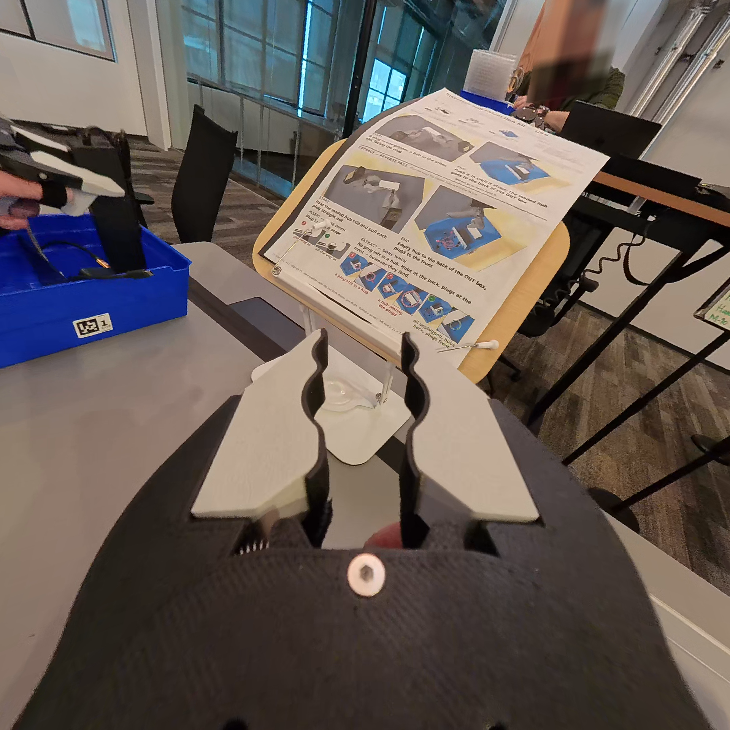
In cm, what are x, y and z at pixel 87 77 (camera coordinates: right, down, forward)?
(-316.3, -327.2, 348.8)

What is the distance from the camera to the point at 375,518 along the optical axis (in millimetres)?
358

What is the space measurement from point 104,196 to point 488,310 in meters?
0.508

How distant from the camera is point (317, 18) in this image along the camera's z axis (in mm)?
4594

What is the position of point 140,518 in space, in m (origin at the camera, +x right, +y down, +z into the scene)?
(-0.045, 0.030, 0.061)

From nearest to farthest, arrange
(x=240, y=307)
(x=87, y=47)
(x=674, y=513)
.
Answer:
(x=240, y=307) → (x=674, y=513) → (x=87, y=47)

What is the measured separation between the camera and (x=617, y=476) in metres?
1.693

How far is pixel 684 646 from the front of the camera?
0.284m

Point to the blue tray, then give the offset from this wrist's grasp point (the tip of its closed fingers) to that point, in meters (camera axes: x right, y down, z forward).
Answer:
(94, 300), offset (-0.357, -0.071, 0.252)

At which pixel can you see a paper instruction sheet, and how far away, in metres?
[426, 213], 0.363 metres

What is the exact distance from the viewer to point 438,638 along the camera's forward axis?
4.3cm

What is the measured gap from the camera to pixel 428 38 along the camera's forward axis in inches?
174.07

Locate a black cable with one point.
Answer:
(110,272)

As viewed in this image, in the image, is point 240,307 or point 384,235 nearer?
point 384,235

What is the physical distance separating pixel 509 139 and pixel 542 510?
51.2 centimetres

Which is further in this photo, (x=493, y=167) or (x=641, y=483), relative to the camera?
(x=641, y=483)

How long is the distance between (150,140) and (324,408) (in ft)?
18.635

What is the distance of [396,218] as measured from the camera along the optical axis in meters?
0.371

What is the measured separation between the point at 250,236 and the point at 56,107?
3.003 meters

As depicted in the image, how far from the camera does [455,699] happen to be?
3.8 cm
